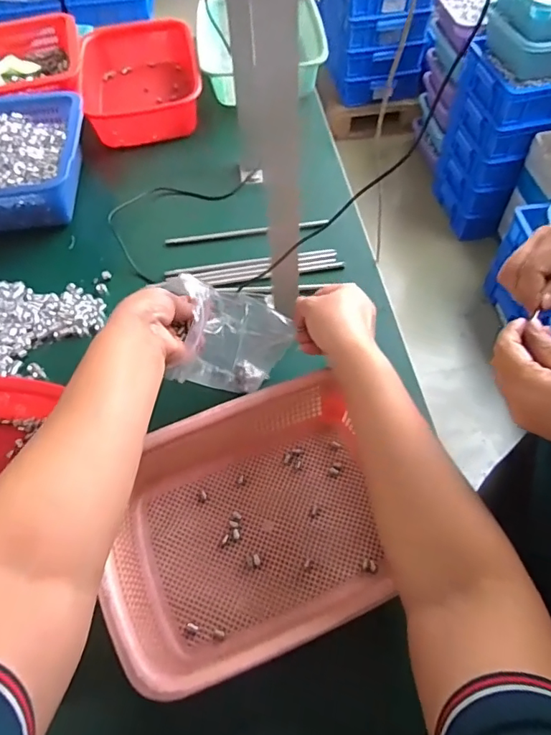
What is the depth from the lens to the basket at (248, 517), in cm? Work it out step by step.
Edge pixels: (100, 592), (364, 486)
Actual size across the view: about 26.8 cm
Apparent size = sqrt((364 - 100)^2 + (592 - 486)^2) = 284 px
Focal length: about 490 px
Distance from the camera = focal length * actual size / apparent size = 490 * 26.8 / 284 = 46.2 cm
